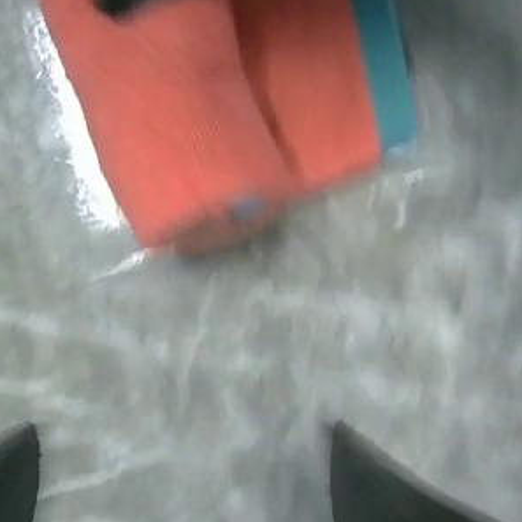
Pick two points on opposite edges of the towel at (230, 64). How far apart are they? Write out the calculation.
Physical size ≈ 10.5 cm
Endpoints: (82, 104), (394, 21)
Size in the image = √((394 - 82)² + (104 - 21)²) = 323 px
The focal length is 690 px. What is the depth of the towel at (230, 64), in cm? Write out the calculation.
Distance = focal length · physical size / size in the image = 690 · 10.5 / 323 = 22.4 cm
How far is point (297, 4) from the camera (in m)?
0.23
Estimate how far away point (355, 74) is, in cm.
22.7
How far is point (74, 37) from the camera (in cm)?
21.9
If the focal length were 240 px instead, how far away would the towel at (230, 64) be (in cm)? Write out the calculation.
Distance = focal length · physical size / size in the image = 240 · 10.5 / 323 = 7.8 cm
